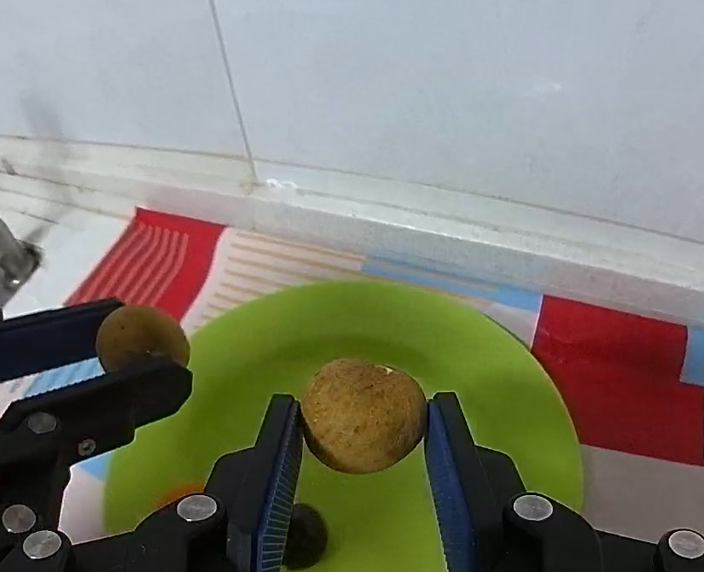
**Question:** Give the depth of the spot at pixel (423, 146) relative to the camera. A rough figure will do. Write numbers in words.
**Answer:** Twenty-six centimetres.

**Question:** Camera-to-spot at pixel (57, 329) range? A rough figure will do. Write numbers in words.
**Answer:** Fourteen centimetres.

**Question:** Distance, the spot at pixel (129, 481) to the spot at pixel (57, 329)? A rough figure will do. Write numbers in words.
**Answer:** Eleven centimetres.

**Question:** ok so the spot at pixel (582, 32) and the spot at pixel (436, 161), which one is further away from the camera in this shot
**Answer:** The spot at pixel (436, 161).

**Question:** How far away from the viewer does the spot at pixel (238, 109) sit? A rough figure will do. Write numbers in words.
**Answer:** Twenty-nine centimetres.

